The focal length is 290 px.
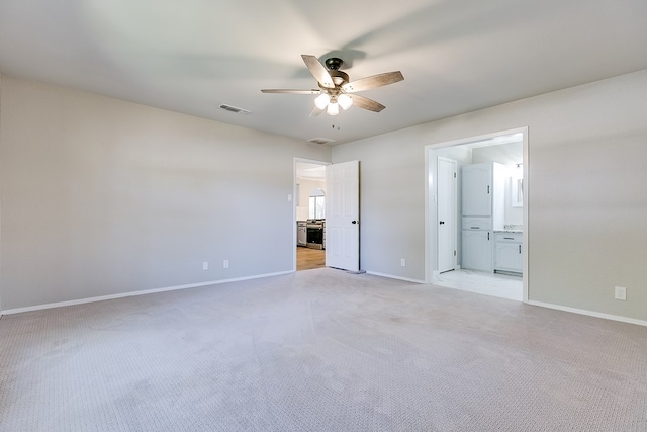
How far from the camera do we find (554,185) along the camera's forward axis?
344 cm

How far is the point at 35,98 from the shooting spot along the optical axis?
3295mm

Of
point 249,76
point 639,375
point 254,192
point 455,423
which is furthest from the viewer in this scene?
point 254,192

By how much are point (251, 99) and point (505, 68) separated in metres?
2.82

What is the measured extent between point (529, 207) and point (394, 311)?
212cm

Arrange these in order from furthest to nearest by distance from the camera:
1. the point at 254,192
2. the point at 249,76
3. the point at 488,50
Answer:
the point at 254,192
the point at 249,76
the point at 488,50

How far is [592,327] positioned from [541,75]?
257cm

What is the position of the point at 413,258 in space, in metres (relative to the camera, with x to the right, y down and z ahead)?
(1.49, 0.70, 4.81)

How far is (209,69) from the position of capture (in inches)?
115

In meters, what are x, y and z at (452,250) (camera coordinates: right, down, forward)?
(2.54, 0.68, 5.77)

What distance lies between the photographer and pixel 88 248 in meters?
3.60

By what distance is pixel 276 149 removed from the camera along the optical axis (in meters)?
5.38

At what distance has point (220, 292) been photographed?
4062 millimetres

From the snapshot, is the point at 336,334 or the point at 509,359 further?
the point at 336,334

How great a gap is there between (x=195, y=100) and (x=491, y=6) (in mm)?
3301

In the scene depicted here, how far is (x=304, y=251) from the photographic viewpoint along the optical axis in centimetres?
878

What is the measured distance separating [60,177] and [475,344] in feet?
15.5

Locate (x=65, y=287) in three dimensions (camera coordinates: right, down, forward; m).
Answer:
(-3.05, 0.85, 3.46)

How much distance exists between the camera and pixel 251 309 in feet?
11.0

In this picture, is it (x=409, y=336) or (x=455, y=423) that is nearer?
(x=455, y=423)

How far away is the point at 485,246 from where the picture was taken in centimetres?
558

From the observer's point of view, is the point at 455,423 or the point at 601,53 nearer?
the point at 455,423

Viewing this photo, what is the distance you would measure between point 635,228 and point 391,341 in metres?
2.79
